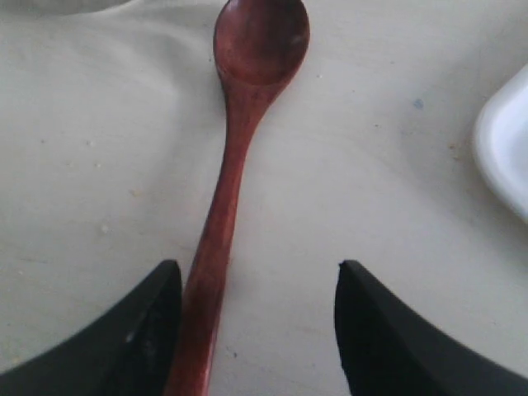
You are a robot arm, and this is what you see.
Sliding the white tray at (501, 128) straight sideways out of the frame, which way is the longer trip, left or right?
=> left
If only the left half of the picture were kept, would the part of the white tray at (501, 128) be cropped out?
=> yes
